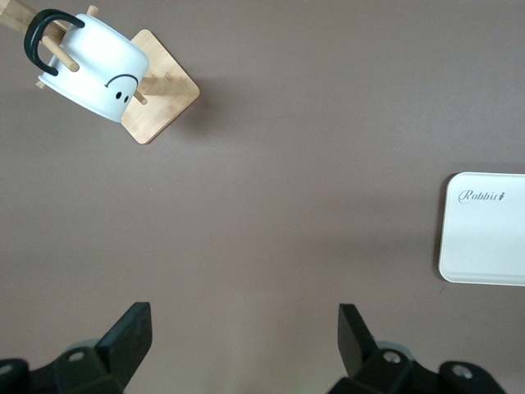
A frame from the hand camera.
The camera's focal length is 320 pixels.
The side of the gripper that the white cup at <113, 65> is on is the left.
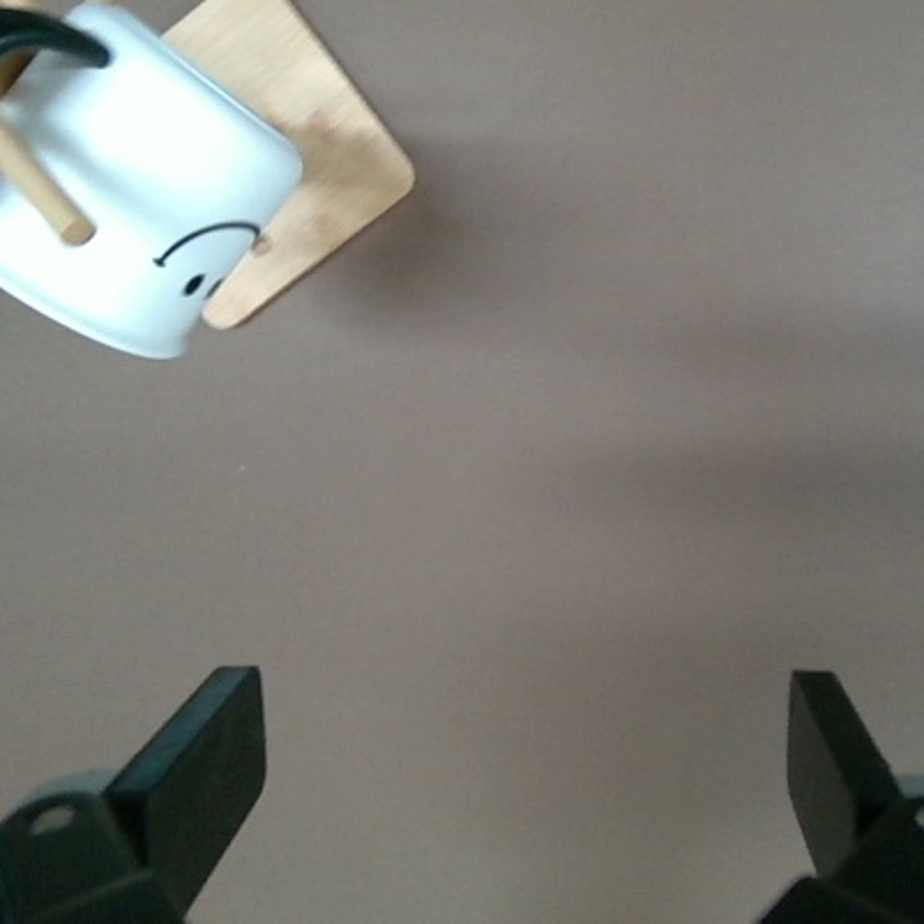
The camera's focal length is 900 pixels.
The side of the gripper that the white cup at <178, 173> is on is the left.
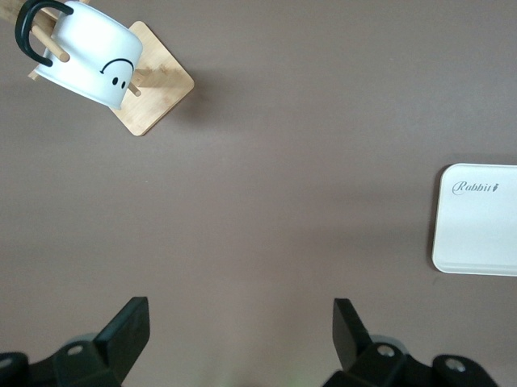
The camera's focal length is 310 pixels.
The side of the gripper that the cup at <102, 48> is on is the left.
